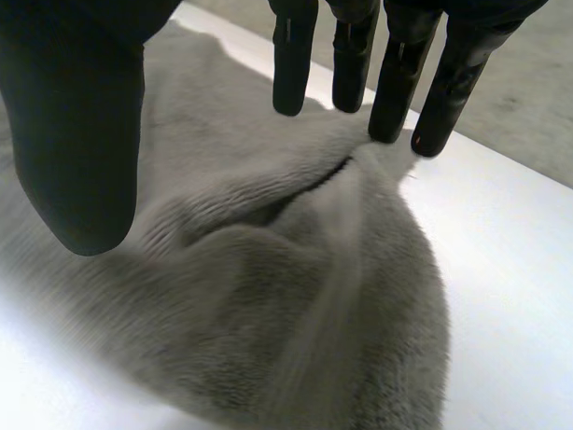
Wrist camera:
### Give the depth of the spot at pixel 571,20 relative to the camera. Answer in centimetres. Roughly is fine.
approximately 49 cm

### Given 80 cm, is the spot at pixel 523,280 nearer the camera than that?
yes

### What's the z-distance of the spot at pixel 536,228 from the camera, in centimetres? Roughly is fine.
approximately 46 cm

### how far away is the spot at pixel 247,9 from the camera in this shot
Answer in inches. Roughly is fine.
approximately 31 in

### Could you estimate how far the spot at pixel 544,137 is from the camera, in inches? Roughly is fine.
approximately 22 in

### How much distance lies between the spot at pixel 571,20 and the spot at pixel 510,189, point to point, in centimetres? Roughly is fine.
approximately 24 cm

